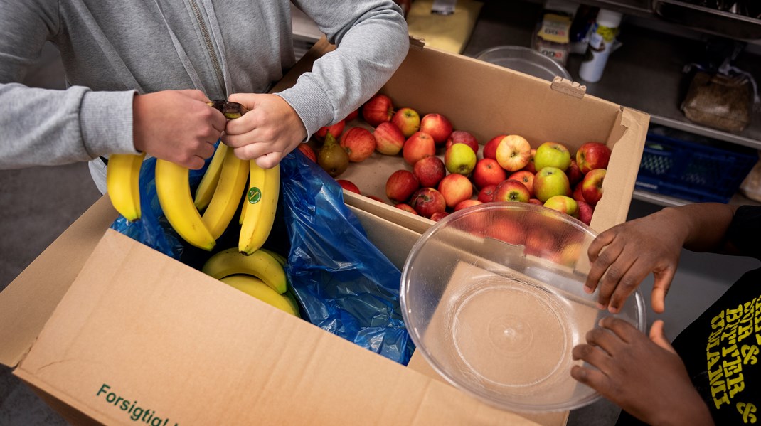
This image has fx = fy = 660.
What's the actual width across the bunch of bananas at 206,195?
A: 459 mm
B: 110 mm
C: 224 mm
Answer: C: 224 mm
Not the length, the width: how wide is the clear plastic bowl at 506,303?
A: 510 mm
B: 167 mm
C: 292 mm
Answer: C: 292 mm
Quick check: how far is the bunch of bananas at 206,195 from the banana at 259,208?
A: 90 mm
B: 45 mm
C: 177 mm
D: 350 mm
Answer: A: 90 mm
How much distance separates the camera from the blue plastic bag at 312,249?
A: 923 mm
B: 1560 mm
Answer: A: 923 mm
